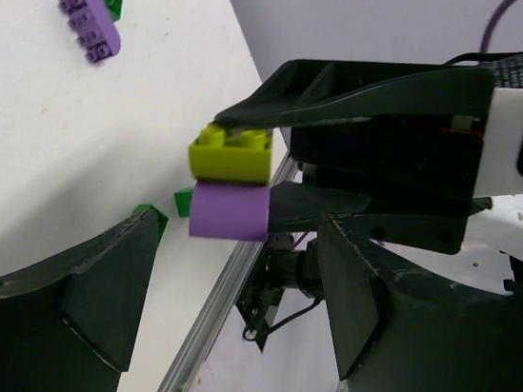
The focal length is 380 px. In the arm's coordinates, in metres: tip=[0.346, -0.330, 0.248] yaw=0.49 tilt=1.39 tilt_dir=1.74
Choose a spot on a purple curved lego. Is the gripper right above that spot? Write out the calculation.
Purple curved lego: at (230, 211)
Going straight down, the gripper lands at: (226, 219)
Error right in the picture: about 0.002 m
Error up in the picture: about 0.004 m
Picture right, in the arm's axes = (cos(yaw), sin(yaw)) = (cos(0.49), sin(0.49)) = (0.882, 0.471)
Picture up, in the arm's axes = (-sin(yaw), cos(yaw)) = (-0.471, 0.882)
Move = error right * picture right + error up * picture up = 0.002 * (0.882, 0.471) + 0.004 * (-0.471, 0.882) = (0.000, 0.004) m
New position = tip + move = (0.346, -0.330) + (0.000, 0.004) = (0.346, -0.326) m
Distance to move = sqrt(0.000^2 + 0.004^2) = 0.004 m
Lined up (within 0.02 m)? 0.004 < 0.02, so yes
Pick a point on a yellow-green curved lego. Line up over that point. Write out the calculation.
Yellow-green curved lego: at (221, 156)
Going straight down, the gripper lands at: (226, 219)
Error right in the picture: about -0.008 m
Error up in the picture: about 0.025 m
Picture right, in the arm's axes = (cos(yaw), sin(yaw)) = (cos(0.49), sin(0.49)) = (0.882, 0.471)
Picture up, in the arm's axes = (-sin(yaw), cos(yaw)) = (-0.471, 0.882)
Move = error right * picture right + error up * picture up = -0.008 * (0.882, 0.471) + 0.025 * (-0.471, 0.882) = (-0.019, 0.018) m
New position = tip + move = (0.346, -0.330) + (-0.019, 0.018) = (0.327, -0.312) m
Distance to move = sqrt((-0.019)^2 + 0.018^2) = 0.026 m
Lined up already (within 0.02 m)? 0.026 >= 0.02, so no
